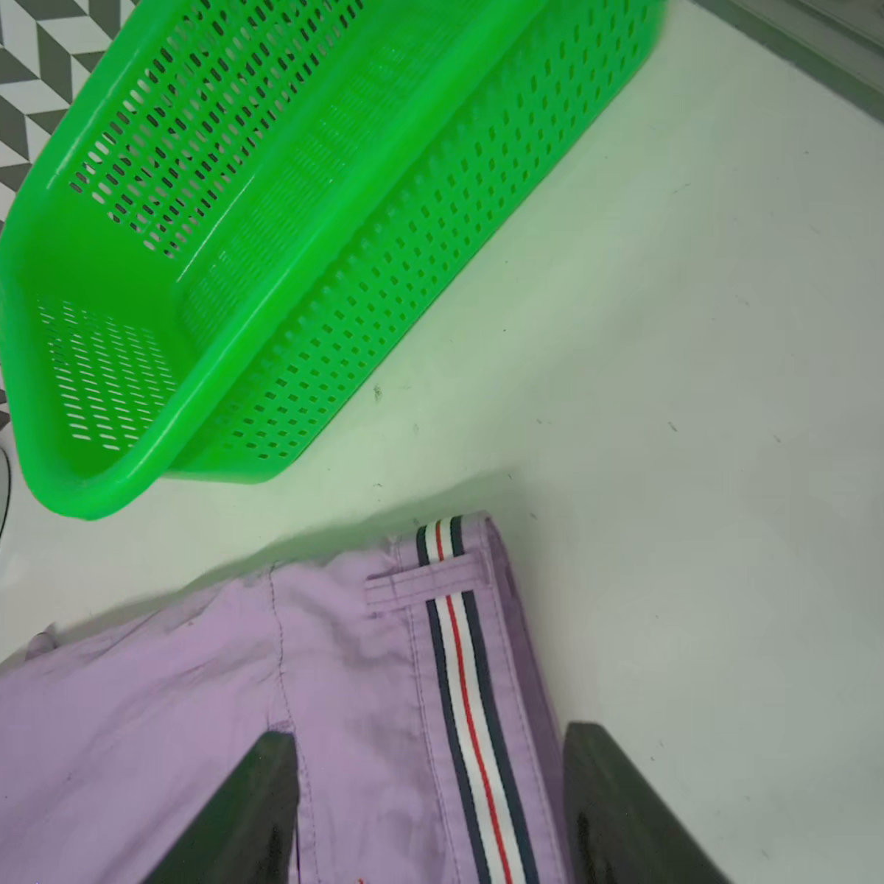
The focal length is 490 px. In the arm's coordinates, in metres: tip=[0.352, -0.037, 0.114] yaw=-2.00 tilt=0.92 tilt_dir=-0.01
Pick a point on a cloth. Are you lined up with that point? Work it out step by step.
Cloth: pixel (368, 652)
Where the gripper would land if it went straight down: (518, 699)
Gap right in the picture: about -0.061 m
Gap up in the picture: about 0.014 m
Picture right, in the arm's axes = (cos(yaw), sin(yaw)) = (cos(-2.00), sin(-2.00)) = (-0.416, -0.909)
Picture up, in the arm's axes = (-sin(yaw), cos(yaw)) = (0.909, -0.416)
Move = gap right * picture right + gap up * picture up = -0.061 * (-0.416, -0.909) + 0.014 * (0.909, -0.416) = (0.038, 0.050) m
Goal = tip + move = (0.352, -0.037) + (0.038, 0.050) = (0.390, 0.013) m
Distance to move = sqrt(0.038^2 + 0.050^2) = 0.063 m
Lined up (within 0.02 m)? 0.063 >= 0.02, so no
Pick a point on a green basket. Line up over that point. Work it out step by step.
Green basket: pixel (289, 155)
Where the gripper would land if it went straight down: (518, 699)
Gap right in the picture: about -0.127 m
Gap up in the picture: about 0.307 m
Picture right, in the arm's axes = (cos(yaw), sin(yaw)) = (cos(-2.00), sin(-2.00)) = (-0.416, -0.909)
Picture up, in the arm's axes = (-sin(yaw), cos(yaw)) = (0.909, -0.416)
Move = gap right * picture right + gap up * picture up = -0.127 * (-0.416, -0.909) + 0.307 * (0.909, -0.416) = (0.332, -0.012) m
Goal = tip + move = (0.352, -0.037) + (0.332, -0.012) = (0.684, -0.049) m
Distance to move = sqrt(0.332^2 + (-0.012)^2) = 0.332 m
Lined up before moving (within 0.02 m)? 0.332 >= 0.02, so no
